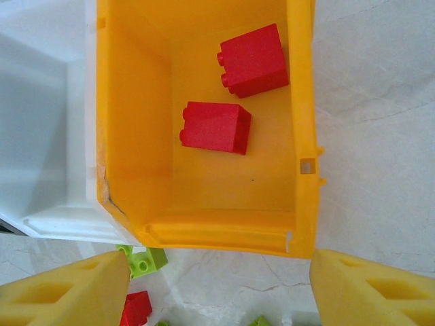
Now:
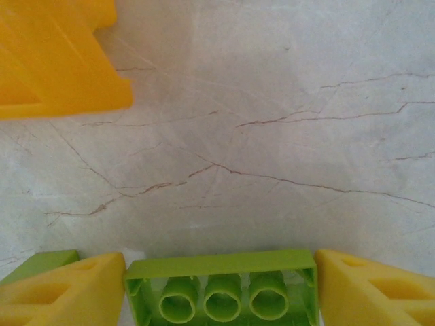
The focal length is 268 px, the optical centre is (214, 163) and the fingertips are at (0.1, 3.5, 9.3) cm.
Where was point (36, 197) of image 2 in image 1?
[237, 276]
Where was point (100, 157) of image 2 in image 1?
[275, 264]
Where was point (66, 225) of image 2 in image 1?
[250, 294]
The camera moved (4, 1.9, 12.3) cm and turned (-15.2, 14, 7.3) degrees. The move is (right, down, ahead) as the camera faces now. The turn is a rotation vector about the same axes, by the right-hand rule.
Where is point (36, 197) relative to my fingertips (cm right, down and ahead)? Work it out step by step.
Same point in image 1: (237, 276)
Lens distortion: small
Without the rotation = (237, 276) rotated by (15.2, -14, -7.3) degrees = (181, 200)
Parallax in x = 181 - 36 = 145 px
Pixels from centre = 181 - 214 = -33 px
Depth = (focal length · move right - pixels from centre · move ahead) / parallax = (268 · 4 - (-33) · 12.3) / 145 = (1072 - (-405.9)) / 145 = 1477.9 / 145 = 10.2 cm
Right of the camera = (x - centre x) · depth / focal length = (36 - 214) · 10.2 / 268 = -6.8 cm
Down from the camera = (y - centre y) · depth / focal length = (197 - 163) · 10.2 / 268 = 1.3 cm
From the fingertips = (right, down, depth) - fingertips = (-6.8, 1.3, 10.2) - (0.1, 3.5, 9.3) = (-6.9, -2.2, 0.9) cm
Is that point where the fingertips would close? no
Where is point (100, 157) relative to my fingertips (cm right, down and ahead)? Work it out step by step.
Same point in image 1: (275, 264)
Lens distortion: small
Without the rotation = (275, 264) rotated by (15.2, -14, -7.3) degrees = (214, 183)
Parallax in x = 214 - 100 = 114 px
Pixels from centre = 214 - 214 = 0 px
Depth = (focal length · move right - pixels from centre · move ahead) / parallax = (268 · 4 - 0 · 12.3) / 114 = (1072 - 0) / 114 = 1072 / 114 = 9.4 cm
Right of the camera = (x - centre x) · depth / focal length = (100 - 214) · 9.4 / 268 = -4.0 cm
Down from the camera = (y - centre y) · depth / focal length = (157 - 163) · 9.4 / 268 = -0.2 cm
From the fingertips = (right, down, depth) - fingertips = (-4.0, -0.2, 9.4) - (0.1, 3.5, 9.3) = (-4.1, -3.7, 0.1) cm
Is that point where the fingertips would close? no
